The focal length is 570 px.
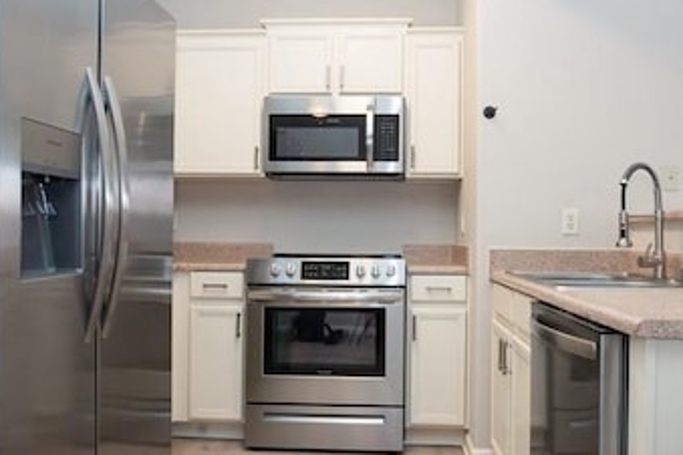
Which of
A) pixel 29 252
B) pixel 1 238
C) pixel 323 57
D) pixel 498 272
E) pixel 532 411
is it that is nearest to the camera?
pixel 1 238

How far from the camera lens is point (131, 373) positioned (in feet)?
5.70

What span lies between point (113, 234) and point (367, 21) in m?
2.05

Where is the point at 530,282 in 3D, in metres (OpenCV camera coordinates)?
(0.65, 0.19, 1.93)

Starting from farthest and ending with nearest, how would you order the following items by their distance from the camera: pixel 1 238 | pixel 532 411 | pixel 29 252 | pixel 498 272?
pixel 498 272, pixel 532 411, pixel 29 252, pixel 1 238

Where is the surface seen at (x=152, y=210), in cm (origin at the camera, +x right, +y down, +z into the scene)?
(-59, -5, 184)

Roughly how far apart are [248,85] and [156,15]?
1.28 m

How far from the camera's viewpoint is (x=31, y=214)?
142 cm

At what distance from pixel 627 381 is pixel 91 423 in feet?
4.25

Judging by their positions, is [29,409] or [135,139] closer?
[29,409]

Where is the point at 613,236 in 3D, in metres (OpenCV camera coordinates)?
(1.28, 0.04, 2.65)

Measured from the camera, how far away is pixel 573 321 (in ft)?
4.43

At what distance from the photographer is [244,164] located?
317 cm

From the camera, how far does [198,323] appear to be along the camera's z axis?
299 centimetres

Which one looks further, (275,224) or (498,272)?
(275,224)

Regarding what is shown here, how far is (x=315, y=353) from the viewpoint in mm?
2880

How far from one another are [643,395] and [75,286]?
130cm

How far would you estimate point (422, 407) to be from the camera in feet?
9.31

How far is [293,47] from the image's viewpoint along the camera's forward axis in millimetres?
3127

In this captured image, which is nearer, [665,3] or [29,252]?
[29,252]

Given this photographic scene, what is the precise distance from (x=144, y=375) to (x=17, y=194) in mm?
784

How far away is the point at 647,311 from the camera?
1163 mm

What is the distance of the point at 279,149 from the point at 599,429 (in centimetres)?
226
